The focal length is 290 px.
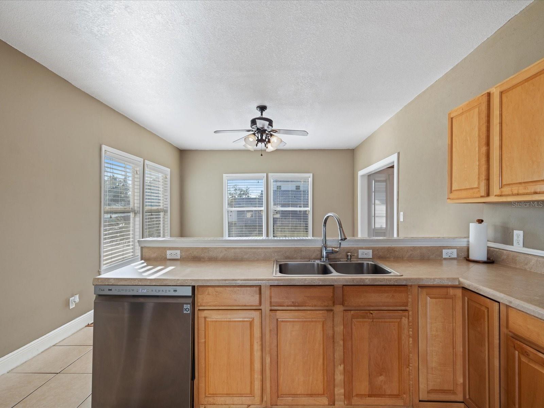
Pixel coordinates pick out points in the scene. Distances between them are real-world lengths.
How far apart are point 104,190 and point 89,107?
99cm

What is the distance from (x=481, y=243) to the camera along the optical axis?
7.05ft

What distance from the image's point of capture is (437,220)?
9.61 ft

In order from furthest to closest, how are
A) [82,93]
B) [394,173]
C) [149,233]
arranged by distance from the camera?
1. [149,233]
2. [394,173]
3. [82,93]

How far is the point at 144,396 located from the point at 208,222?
475cm

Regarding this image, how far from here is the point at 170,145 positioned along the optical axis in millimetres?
5750

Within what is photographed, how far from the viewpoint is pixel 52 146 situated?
2.79 meters

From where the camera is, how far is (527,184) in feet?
4.95

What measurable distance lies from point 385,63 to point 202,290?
2.43 m

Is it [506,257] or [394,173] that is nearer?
[506,257]

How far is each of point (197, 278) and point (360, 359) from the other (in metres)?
1.11

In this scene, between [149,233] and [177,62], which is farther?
[149,233]

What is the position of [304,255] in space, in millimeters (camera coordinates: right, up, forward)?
(260, -417, 2312)

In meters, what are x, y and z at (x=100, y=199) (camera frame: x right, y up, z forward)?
(-2.10, 0.06, 3.49)

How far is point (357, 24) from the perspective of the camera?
6.59ft

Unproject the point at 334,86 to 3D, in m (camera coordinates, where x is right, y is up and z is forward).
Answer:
(0.66, 1.25, 3.05)

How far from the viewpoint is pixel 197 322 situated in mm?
1759

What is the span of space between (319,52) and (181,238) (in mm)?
1927

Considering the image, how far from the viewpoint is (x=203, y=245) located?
235 centimetres

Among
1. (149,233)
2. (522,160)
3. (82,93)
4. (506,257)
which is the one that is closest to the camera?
(522,160)

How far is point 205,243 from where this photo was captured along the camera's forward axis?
7.69 feet

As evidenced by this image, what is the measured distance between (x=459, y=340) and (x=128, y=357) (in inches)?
78.1

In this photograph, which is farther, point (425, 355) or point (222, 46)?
point (222, 46)
